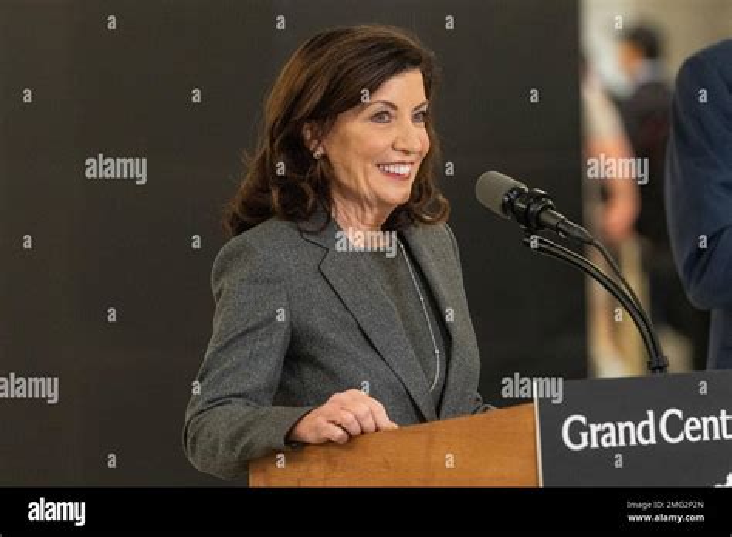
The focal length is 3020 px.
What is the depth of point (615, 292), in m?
4.121
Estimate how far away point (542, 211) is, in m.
4.289
